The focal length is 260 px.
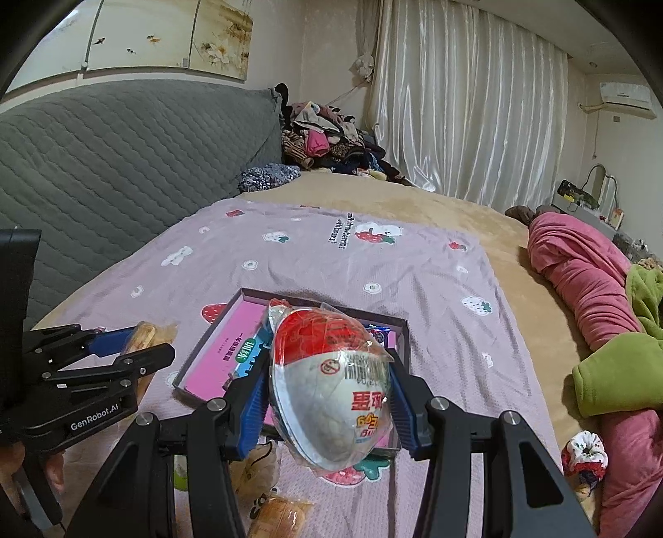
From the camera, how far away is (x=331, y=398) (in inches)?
3.08

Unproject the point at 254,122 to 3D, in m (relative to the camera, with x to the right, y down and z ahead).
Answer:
(-0.423, -0.938, 1.164)

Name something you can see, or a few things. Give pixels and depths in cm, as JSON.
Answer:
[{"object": "toy egg", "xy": [330, 385], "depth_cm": 8.0}]

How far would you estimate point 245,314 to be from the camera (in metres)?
0.438

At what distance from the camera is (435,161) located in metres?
2.044

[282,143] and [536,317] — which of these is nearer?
[536,317]

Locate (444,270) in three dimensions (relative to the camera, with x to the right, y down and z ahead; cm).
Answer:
(28.6, -4.6, 58.7)

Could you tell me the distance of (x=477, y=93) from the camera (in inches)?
62.02

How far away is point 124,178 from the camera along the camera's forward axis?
53.5 centimetres

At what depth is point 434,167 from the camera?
2080 millimetres

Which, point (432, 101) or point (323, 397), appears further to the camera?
point (432, 101)

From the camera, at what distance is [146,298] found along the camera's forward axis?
43.3 cm

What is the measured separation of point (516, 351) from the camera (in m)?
0.381

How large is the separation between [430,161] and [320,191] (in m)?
1.557

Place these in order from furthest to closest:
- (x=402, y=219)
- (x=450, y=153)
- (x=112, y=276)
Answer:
1. (x=450, y=153)
2. (x=402, y=219)
3. (x=112, y=276)

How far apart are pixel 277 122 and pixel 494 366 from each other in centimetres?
174.5

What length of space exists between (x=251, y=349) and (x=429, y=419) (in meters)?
0.350

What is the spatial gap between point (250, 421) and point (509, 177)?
9.705 feet
